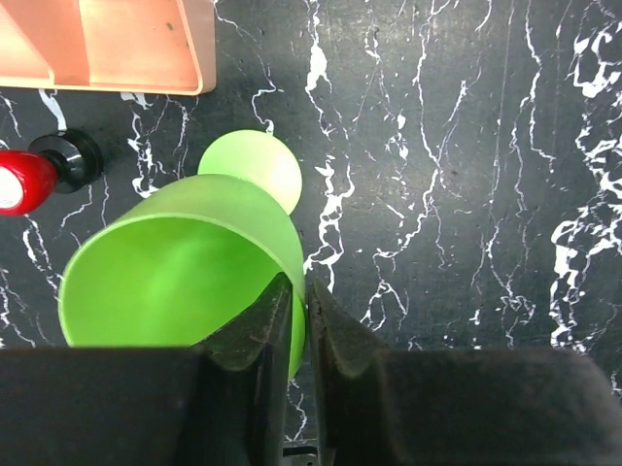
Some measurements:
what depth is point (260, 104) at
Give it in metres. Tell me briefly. The camera sees point (260, 104) at a depth of 0.258 metres.
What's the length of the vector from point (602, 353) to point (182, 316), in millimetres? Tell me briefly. The distance separating point (602, 353) and point (182, 316) is roughly 384 millimetres.
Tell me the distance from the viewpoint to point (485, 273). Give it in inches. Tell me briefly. The range from the camera to point (485, 273) is 12.3 inches.
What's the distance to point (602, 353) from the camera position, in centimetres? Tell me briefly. Point (602, 353) has a depth from the camera of 34.9 centimetres.
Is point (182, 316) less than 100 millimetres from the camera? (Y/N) N.
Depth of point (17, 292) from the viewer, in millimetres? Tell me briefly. Point (17, 292) sits 311 millimetres from the camera.
